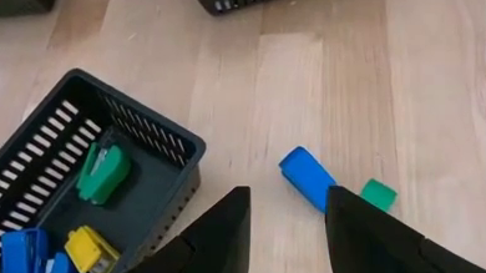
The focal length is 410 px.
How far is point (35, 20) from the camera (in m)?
0.367
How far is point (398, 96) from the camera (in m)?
0.271
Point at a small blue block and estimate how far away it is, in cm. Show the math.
Pixel: (304, 172)
Opposite edges: (299, 190), (321, 167)
Apparent span = sqrt((321 - 299)**2 + (190 - 167)**2) = 32 px
Actual span ~ 1.9 cm
Distance = focal length * actual span / apparent span = 410 * 1.9 / 32 = 24.3 cm
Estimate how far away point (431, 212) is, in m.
0.236
